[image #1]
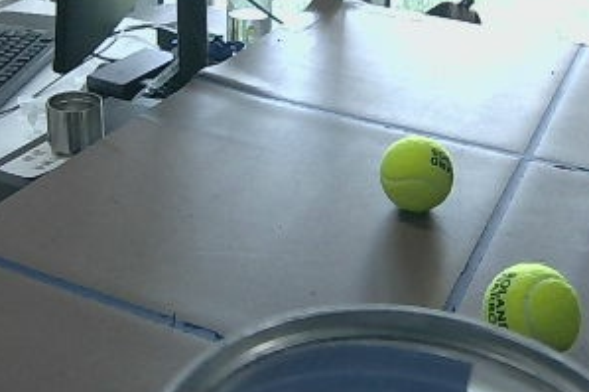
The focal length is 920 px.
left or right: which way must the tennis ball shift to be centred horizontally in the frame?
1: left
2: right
1: left
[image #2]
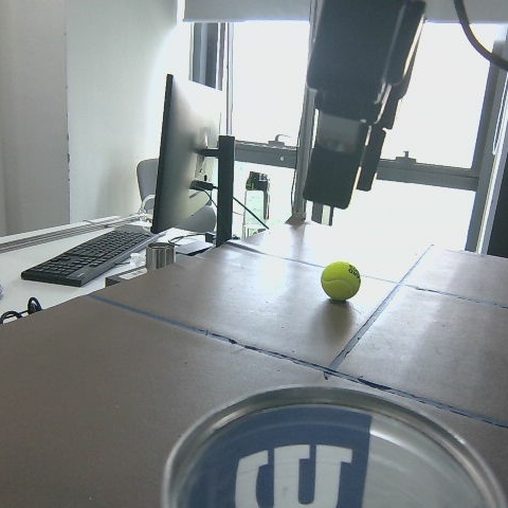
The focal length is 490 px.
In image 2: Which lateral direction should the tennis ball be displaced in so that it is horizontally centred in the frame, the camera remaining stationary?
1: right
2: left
2: left
